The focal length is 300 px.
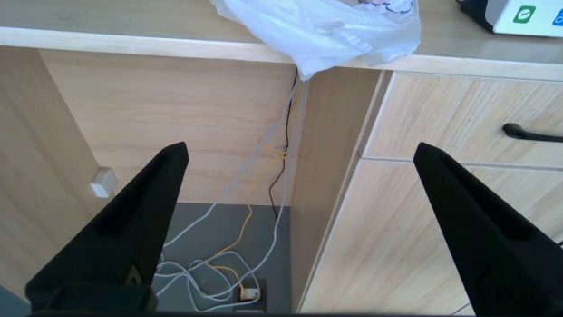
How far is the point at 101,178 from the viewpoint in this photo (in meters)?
1.07

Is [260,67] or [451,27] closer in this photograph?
[451,27]

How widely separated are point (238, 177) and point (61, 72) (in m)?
0.62

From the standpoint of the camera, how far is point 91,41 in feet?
0.90

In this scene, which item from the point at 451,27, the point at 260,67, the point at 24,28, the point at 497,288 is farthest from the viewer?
the point at 260,67

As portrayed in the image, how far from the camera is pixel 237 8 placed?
0.25 meters

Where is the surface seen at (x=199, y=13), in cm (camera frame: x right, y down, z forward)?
(-8.9, -15.9, 33.8)

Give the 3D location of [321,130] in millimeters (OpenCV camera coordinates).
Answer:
(86, -58, 652)

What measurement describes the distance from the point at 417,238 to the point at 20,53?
1.00m

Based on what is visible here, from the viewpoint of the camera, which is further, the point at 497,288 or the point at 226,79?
the point at 226,79

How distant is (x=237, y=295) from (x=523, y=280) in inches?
42.98

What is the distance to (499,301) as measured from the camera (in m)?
0.08

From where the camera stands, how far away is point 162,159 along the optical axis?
11.4 cm

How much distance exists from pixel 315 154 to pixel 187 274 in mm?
704

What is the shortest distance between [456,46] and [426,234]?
0.34 m

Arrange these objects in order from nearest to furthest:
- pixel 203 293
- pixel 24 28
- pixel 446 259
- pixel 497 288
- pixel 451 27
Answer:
pixel 497 288 < pixel 24 28 < pixel 451 27 < pixel 446 259 < pixel 203 293

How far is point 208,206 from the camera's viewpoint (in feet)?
4.15

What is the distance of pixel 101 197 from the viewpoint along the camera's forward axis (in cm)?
112.8

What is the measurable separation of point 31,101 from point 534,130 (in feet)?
3.44

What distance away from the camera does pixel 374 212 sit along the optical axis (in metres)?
0.48

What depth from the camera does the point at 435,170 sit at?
0.12 metres

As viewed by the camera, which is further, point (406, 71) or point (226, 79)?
point (226, 79)

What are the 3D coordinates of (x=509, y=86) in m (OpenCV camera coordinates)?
(0.235, -0.074, 0.313)
